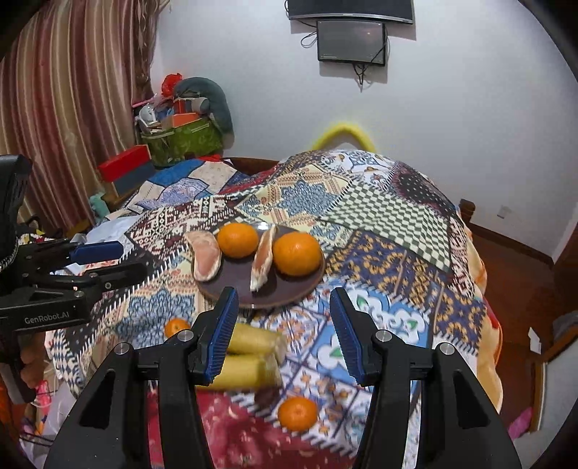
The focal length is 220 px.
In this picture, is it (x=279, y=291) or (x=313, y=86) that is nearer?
(x=279, y=291)

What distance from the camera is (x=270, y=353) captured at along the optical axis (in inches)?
7.88

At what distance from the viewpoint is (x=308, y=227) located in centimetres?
40.6

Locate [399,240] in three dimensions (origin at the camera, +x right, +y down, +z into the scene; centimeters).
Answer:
(20.1, 0.3, 35.0)

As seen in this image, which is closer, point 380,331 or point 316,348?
point 380,331

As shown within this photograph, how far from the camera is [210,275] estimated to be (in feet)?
0.941

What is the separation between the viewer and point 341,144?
1.326 meters

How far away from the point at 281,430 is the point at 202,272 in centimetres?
21.5

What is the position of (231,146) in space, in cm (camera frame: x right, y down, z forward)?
(-42.4, -77.2, 171.1)

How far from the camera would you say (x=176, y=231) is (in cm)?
37.7

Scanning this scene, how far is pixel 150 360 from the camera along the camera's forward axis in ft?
0.201

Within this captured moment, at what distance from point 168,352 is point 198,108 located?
1739mm

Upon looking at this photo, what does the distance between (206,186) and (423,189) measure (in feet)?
2.770

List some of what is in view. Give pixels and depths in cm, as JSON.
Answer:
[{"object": "patchwork-covered bench", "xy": [379, 224], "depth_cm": 39.4}]

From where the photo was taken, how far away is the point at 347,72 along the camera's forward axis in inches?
39.90

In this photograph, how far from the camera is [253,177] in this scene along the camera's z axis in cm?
68.4

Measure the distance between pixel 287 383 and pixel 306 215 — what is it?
315 mm

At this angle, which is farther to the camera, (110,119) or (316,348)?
(110,119)
